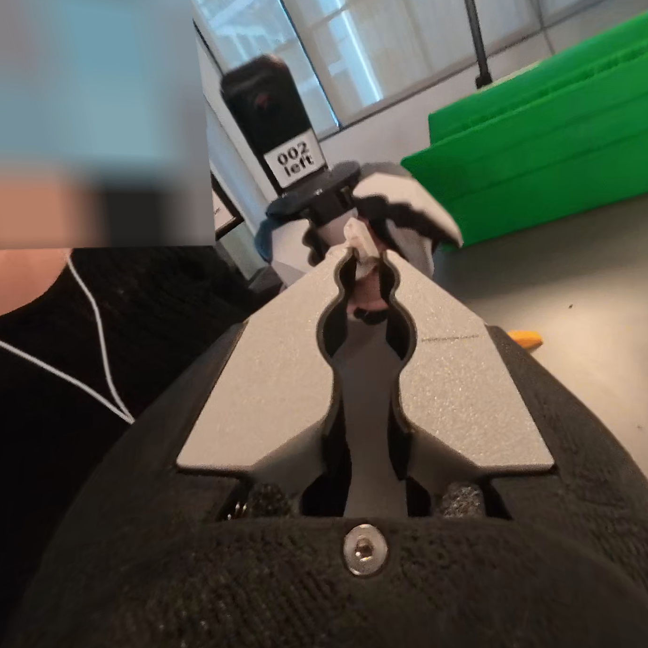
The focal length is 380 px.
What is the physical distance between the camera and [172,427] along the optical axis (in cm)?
7.7

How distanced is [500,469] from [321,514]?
0.509 ft

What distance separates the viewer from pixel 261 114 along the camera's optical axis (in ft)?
0.775

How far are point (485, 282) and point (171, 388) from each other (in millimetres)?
263

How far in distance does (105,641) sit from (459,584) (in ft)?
0.135

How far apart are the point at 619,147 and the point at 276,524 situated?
0.336 meters

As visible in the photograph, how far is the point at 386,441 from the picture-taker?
0.218 m

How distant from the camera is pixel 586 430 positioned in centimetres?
6.7

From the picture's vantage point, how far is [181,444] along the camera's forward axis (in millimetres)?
74

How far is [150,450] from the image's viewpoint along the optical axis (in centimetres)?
7.4

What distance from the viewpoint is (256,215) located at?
132.15 inches

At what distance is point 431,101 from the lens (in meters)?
2.522

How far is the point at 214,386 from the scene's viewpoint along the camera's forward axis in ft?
0.277

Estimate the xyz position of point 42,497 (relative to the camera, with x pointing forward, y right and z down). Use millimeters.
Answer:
(226, -142, 87)

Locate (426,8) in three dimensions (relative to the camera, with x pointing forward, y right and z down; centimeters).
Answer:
(224.9, 68.3, -209.1)

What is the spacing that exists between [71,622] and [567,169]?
348 mm

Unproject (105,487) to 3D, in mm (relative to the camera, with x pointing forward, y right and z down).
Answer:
(69, -34, 26)
